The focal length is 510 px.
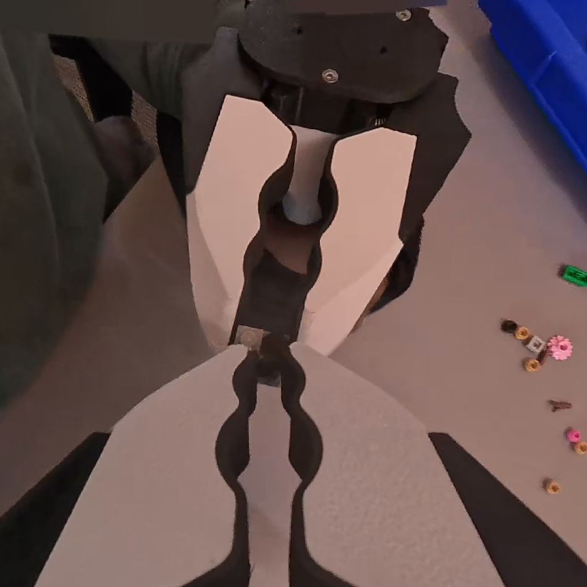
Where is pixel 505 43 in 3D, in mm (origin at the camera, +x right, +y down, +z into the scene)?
(132, -150, 357)

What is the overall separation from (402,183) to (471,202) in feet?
0.621

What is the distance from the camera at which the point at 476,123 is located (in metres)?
0.362

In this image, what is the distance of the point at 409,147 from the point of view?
182mm

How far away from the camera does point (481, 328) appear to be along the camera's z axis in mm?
320

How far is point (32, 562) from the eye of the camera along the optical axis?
0.064m

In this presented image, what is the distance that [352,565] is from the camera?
2.56 inches

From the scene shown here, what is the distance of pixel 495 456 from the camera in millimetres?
296

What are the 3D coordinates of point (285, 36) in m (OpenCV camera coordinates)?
(-0.003, -0.086, 0.195)

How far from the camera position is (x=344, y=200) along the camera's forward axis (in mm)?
169

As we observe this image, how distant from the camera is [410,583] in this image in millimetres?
63

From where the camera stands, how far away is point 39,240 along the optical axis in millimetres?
269

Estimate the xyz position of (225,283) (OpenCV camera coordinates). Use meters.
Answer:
(-0.020, -0.001, 0.151)
